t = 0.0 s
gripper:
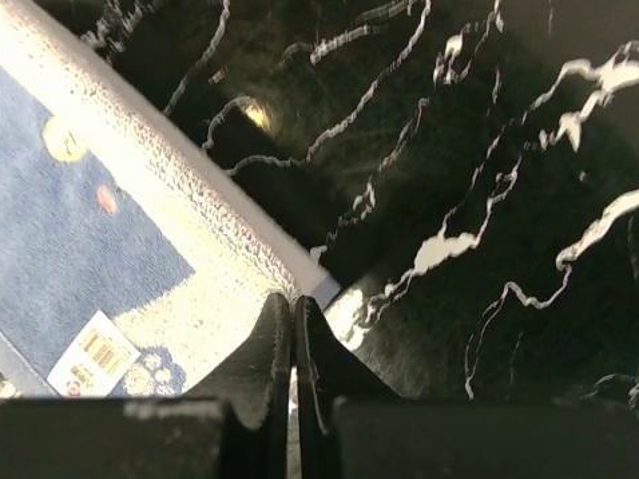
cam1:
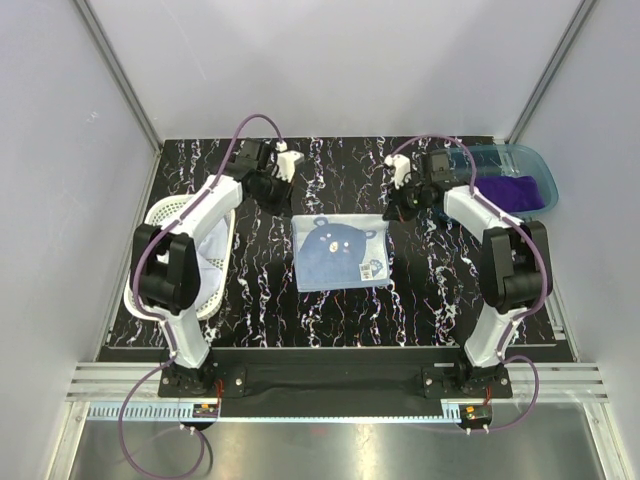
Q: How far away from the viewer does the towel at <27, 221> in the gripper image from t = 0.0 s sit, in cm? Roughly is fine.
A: 26 cm
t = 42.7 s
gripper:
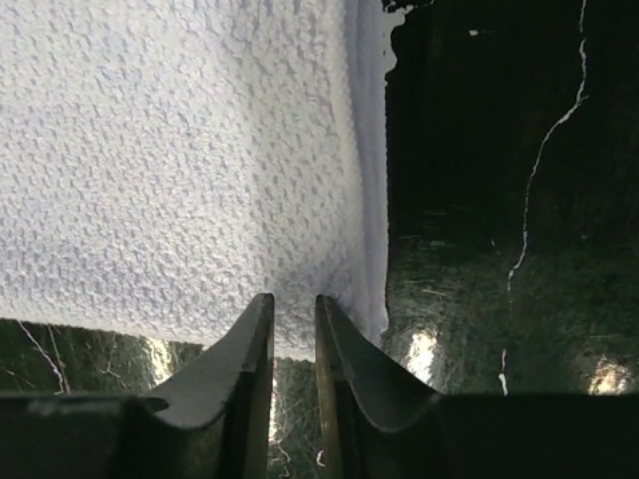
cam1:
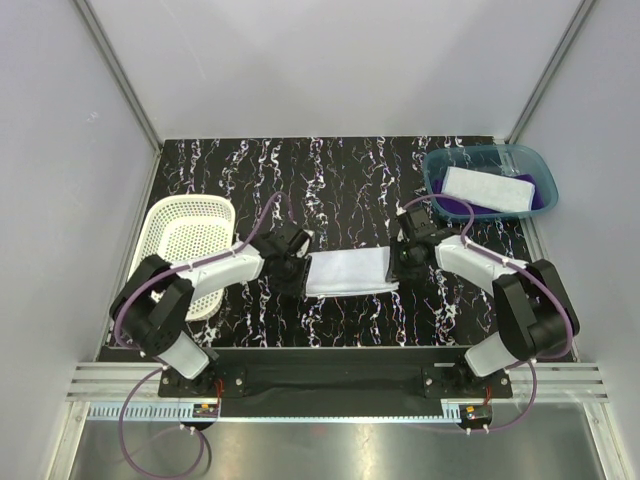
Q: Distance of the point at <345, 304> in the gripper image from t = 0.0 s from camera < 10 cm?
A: no
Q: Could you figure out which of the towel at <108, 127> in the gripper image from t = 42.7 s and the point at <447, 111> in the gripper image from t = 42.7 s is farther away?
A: the towel at <108, 127> in the gripper image from t = 42.7 s
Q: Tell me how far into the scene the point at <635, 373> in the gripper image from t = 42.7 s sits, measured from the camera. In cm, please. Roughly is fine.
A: 15 cm
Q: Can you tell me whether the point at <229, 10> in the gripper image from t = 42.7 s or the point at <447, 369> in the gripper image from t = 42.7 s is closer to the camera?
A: the point at <229, 10> in the gripper image from t = 42.7 s
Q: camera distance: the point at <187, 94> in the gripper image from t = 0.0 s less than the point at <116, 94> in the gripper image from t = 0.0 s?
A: no
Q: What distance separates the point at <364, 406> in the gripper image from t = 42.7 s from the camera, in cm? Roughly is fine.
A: 8 cm
